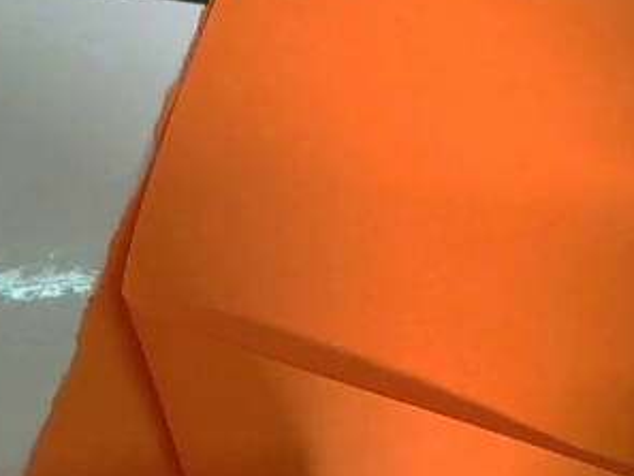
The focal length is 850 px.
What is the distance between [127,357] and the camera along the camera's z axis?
0.269 ft

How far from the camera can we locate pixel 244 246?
0.293 feet

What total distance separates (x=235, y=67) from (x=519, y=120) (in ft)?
0.153

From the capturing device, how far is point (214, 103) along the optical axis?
0.086m

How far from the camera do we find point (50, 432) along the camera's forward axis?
0.255 feet

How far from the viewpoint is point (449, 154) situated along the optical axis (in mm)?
108

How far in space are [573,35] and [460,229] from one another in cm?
3.6

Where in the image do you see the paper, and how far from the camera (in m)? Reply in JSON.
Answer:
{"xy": [481, 137], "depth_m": 0.111}

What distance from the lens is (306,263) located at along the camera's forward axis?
0.310 ft

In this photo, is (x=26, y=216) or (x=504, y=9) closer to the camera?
(x=26, y=216)

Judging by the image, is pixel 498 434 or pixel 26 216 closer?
pixel 26 216

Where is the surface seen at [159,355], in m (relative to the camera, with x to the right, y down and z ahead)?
(-0.016, 0.012, 0.084)

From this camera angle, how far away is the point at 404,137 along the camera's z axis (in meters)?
0.103

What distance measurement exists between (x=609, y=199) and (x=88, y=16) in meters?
0.087

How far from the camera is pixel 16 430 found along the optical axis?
0.076 m

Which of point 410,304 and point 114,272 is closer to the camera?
point 114,272

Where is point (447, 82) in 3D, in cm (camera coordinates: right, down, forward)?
(1.6, -2.0, 10.7)
